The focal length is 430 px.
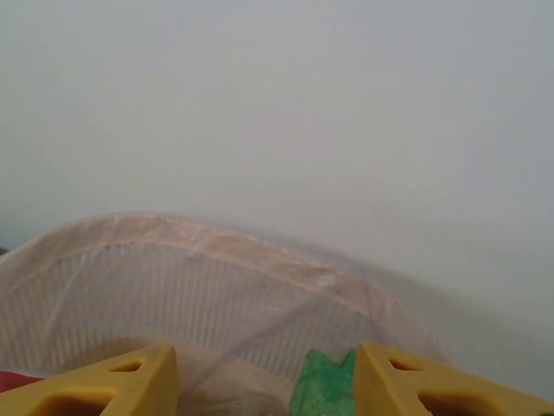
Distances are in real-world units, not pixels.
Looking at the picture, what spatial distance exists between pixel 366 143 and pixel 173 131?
0.725 feet

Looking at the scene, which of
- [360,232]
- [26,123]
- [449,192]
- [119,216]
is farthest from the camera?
[26,123]

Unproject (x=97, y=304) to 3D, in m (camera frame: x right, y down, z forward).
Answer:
(-0.121, 0.065, 0.285)

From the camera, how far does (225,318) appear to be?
30.1 cm

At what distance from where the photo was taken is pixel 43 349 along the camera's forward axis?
261mm

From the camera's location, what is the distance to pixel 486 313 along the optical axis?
46.9 cm

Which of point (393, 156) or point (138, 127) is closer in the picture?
point (393, 156)

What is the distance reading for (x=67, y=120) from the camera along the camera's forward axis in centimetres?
54.5

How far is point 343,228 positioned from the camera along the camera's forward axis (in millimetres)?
482

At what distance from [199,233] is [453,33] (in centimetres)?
26.9

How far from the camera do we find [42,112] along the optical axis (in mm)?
554

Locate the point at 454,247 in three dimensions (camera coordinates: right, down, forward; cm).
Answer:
(18.2, 4.1, 44.7)

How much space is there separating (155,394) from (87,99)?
0.518 m

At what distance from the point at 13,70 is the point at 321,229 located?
439 mm

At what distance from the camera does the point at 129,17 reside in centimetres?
45.2

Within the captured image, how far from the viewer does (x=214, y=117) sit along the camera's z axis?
0.473 metres

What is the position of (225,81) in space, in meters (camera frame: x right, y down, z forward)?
(-0.054, -0.132, 0.450)

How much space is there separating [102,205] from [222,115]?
9.52 inches

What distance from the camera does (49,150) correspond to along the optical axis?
0.580 m

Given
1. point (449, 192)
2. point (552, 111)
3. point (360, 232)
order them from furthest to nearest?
1. point (360, 232)
2. point (449, 192)
3. point (552, 111)

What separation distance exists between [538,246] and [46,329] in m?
0.425

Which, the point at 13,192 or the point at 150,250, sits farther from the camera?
the point at 13,192
